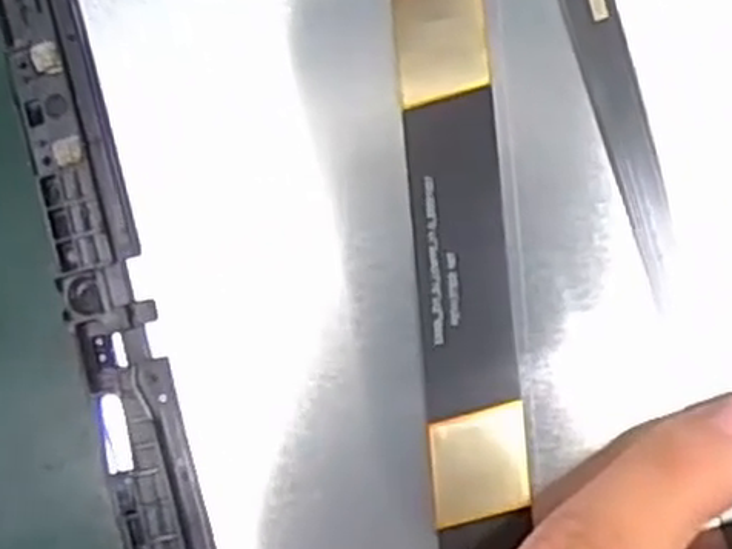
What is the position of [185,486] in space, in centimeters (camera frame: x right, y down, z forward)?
(-2.7, 3.2, 15.5)

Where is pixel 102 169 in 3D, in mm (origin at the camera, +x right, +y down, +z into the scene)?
(-41, -16, 157)

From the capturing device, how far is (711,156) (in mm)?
154

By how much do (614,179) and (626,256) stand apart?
0.011 m

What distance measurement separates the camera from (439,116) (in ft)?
0.508

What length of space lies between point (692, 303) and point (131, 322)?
83 mm

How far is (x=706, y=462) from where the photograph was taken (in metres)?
0.139

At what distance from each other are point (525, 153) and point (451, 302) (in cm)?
2.5

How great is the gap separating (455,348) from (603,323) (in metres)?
0.021

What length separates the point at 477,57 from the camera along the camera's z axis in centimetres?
15.4

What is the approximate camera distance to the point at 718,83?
6.03 inches

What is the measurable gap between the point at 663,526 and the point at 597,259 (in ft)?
0.126

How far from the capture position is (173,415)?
156 millimetres

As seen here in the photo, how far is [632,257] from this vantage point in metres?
0.153

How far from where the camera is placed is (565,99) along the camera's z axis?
15.3cm

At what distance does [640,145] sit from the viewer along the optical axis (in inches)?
6.03

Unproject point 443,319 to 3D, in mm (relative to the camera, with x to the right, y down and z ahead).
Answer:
(11, 6, 153)
